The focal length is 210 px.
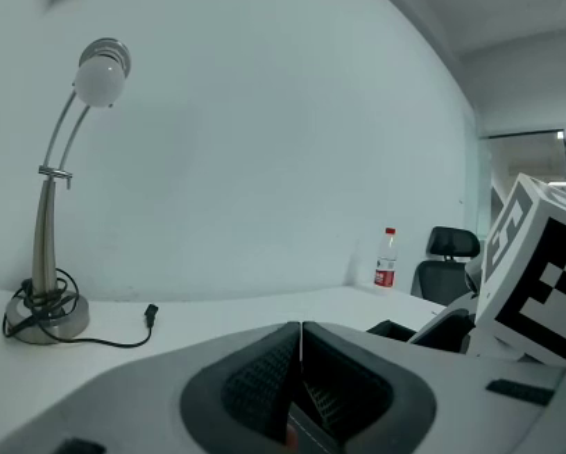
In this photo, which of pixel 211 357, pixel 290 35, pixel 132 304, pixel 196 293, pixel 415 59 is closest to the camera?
pixel 211 357

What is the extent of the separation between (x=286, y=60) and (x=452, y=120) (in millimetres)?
1428

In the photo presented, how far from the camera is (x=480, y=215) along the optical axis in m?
1.53

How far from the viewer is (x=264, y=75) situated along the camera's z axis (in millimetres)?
509

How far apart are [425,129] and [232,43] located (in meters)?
1.04

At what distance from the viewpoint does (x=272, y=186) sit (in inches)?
21.79

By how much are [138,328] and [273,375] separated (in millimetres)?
359

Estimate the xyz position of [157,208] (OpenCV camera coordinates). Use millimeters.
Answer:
(-278, -39, 430)

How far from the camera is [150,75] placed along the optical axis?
38.3 cm

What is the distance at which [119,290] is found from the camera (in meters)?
0.40

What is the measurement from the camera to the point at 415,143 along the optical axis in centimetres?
88.5

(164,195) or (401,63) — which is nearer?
(164,195)

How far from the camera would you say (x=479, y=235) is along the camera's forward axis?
4.997 ft

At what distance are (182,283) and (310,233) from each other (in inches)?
14.68

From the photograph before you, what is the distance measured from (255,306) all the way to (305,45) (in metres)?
0.81

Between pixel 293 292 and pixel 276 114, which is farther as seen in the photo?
pixel 293 292

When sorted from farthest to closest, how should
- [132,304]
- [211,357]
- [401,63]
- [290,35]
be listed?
1. [401,63]
2. [290,35]
3. [132,304]
4. [211,357]

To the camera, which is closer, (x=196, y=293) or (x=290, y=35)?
(x=196, y=293)

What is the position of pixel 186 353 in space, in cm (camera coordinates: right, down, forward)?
(-3.9, 5.0, 7.3)

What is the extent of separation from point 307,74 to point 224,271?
637 mm

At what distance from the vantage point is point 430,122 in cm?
97.3

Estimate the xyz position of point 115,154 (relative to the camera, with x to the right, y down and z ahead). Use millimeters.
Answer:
(-363, -152, 377)

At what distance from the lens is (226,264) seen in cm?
51.4
